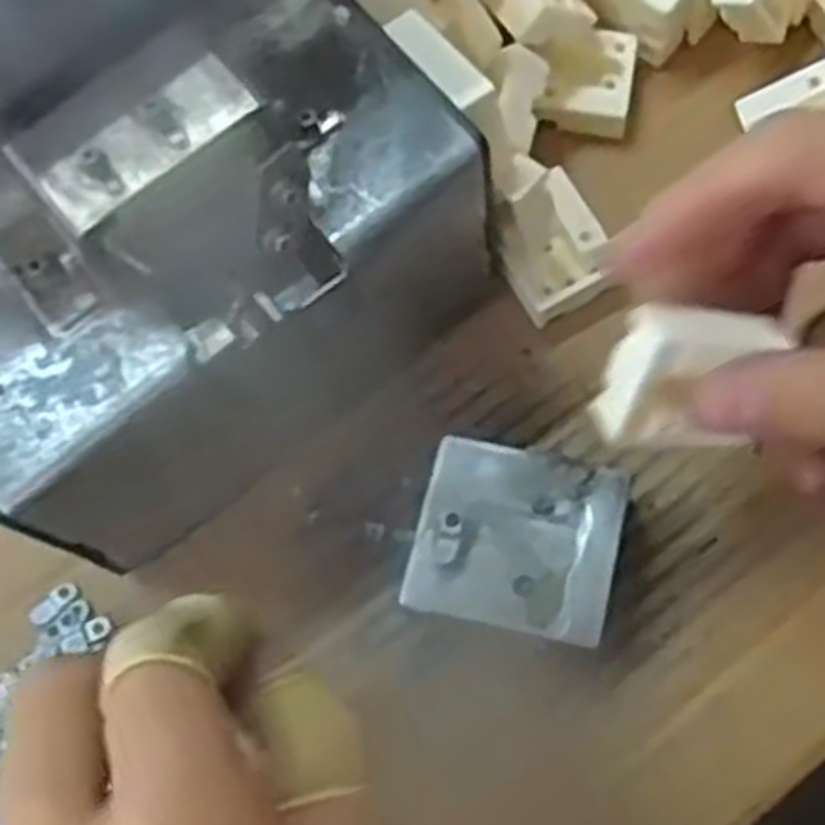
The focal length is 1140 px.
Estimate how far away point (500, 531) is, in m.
0.27
